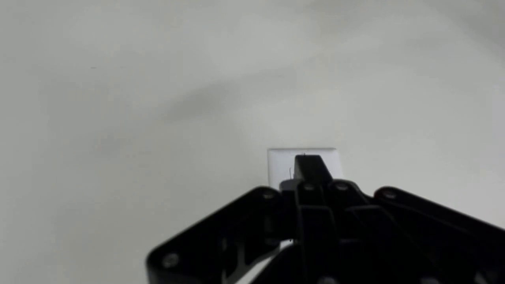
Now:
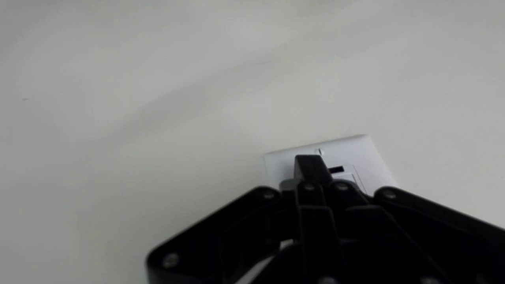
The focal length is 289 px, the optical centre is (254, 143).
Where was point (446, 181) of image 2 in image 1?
[372, 186]
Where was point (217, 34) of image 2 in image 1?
[247, 47]
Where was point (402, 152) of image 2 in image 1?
[352, 163]
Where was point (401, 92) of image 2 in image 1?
[364, 123]
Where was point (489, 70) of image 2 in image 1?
[424, 119]
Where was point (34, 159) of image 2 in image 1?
[106, 119]
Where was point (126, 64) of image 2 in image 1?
[175, 57]
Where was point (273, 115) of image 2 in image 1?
[277, 122]
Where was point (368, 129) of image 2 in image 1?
[336, 144]
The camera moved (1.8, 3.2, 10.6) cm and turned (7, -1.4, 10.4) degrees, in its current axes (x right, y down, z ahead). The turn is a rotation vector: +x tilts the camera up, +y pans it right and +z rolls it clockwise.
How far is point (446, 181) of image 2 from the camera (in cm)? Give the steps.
Match in image 1: (372, 186)
Lens distortion: small
Without the rotation = (372, 186) rotated by (-7, 1.4, -10.4) degrees = (392, 200)
Parallax in x = 392 - 446 = -54 px
Pixels from centre = 392 - 254 = 138 px
Depth = (focal length * move right - pixels from centre * move ahead) / parallax = (289 * 1.8 - 138 * 10.6) / (-54) = (520.2 - 1462.8) / (-54) = -942.6 / (-54) = 17.5 cm
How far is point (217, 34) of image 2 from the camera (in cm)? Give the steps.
Match in image 1: (247, 47)
Lens distortion: small
Without the rotation = (247, 47) rotated by (-7, 1.4, -10.4) degrees = (241, 87)
Parallax in y = 87 - 34 = 53 px
Pixels from centre = 87 - 143 = -56 px
Depth = (focal length * move down - pixels from centre * move ahead) / parallax = (289 * 3.2 - (-56) * 10.6) / 53 = (924.8 - (-593.6)) / 53 = 1518.4 / 53 = 28.6 cm
